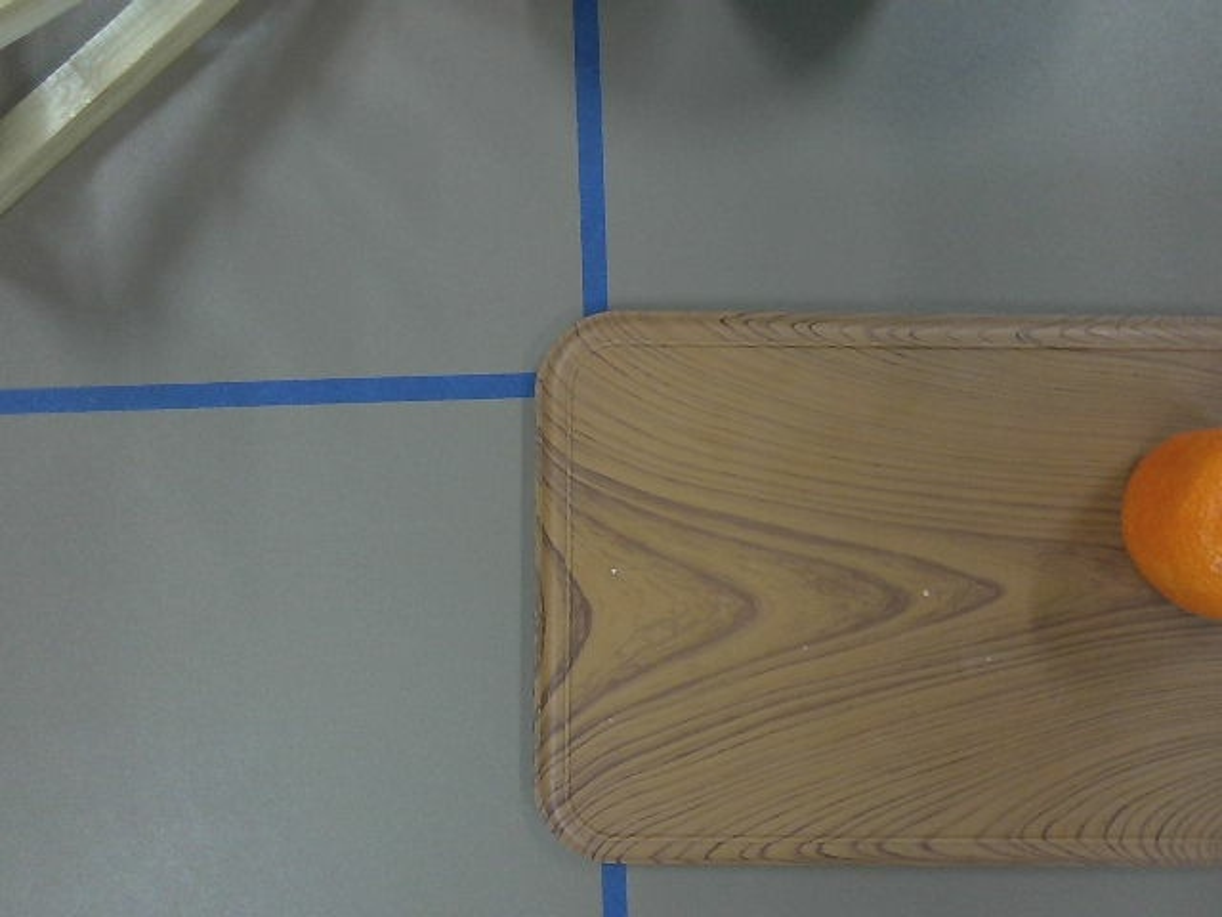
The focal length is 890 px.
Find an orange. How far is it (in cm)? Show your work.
Position in the image: (1173, 495)
Endpoints: (1172, 438), (1172, 600)
Size in pixels = 600 - 438 = 162 px
Actual size ≈ 5.9 cm
Depth = focal length · actual size / size in pixels = 890 · 5.9 / 162 = 32.4 cm
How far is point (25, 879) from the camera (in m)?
0.357
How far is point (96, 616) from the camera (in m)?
0.357
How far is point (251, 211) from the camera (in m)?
0.356
